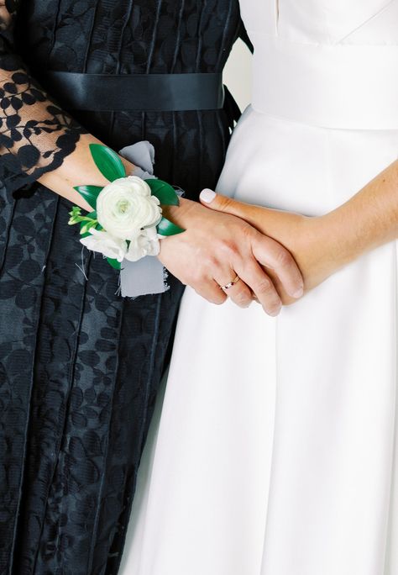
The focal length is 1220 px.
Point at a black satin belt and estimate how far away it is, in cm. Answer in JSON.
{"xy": [135, 92], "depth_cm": 134.8}
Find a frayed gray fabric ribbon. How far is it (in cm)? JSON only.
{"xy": [148, 266], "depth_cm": 132.7}
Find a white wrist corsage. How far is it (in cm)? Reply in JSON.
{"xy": [123, 212], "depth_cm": 123.5}
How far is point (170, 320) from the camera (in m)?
1.42
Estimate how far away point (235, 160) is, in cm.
137.4
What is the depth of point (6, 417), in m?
1.37
